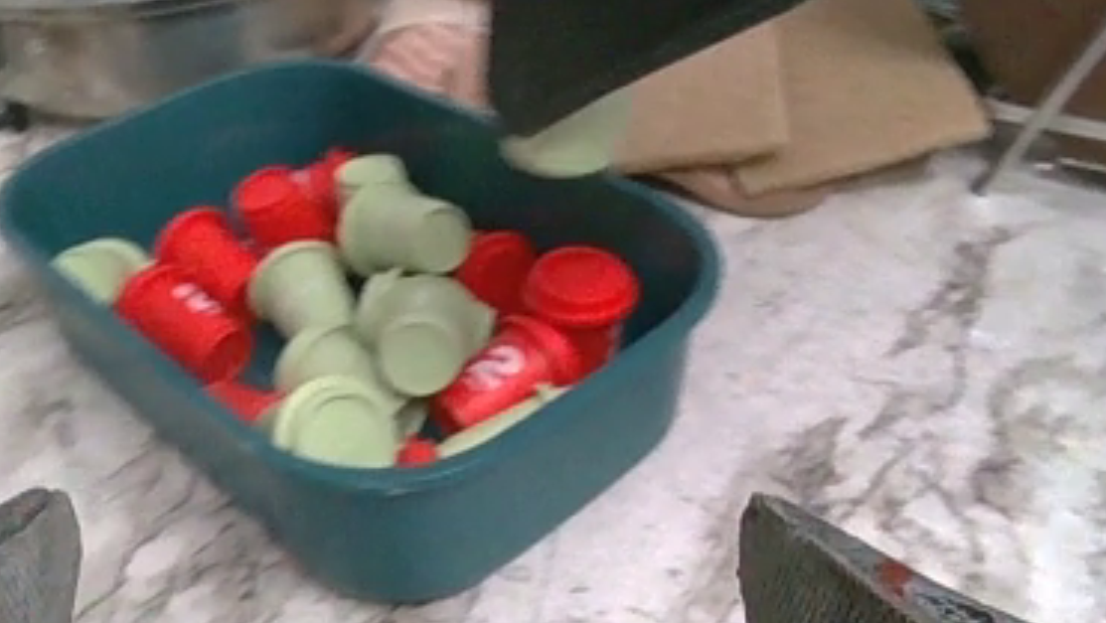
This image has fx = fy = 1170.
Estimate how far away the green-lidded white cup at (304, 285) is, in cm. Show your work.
Physical size ≈ 3.6 cm
Edges: (249, 300), (344, 276)
Size in the image = √((344 − 249)² + (300 − 276)²) = 98 px
Depth = focal length × physical size ÷ size in the image = 1170 × 3.6 ÷ 98 = 43.0 cm
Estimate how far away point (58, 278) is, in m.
0.37
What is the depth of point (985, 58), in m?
0.47
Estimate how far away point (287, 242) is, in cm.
44.0
